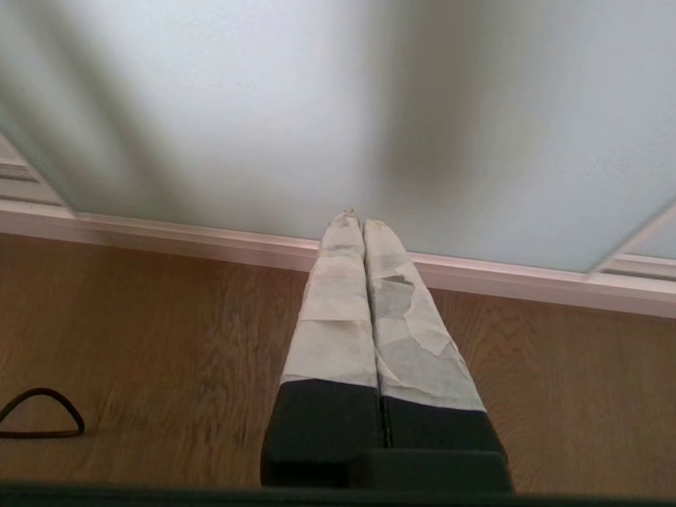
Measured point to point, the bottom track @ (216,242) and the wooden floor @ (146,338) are 0.182 metres apart.
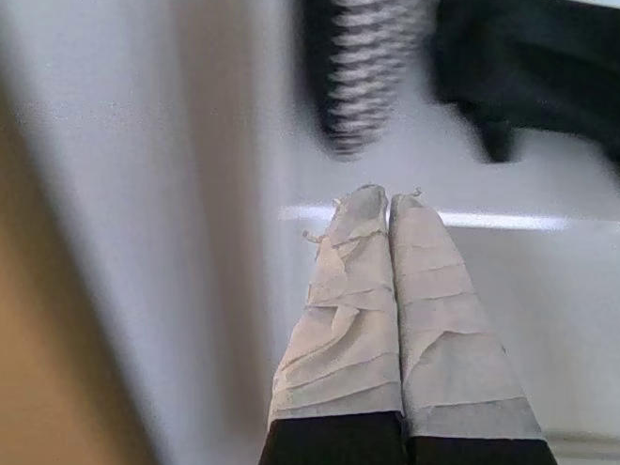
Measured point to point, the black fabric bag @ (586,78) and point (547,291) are 0.566 metres apart.
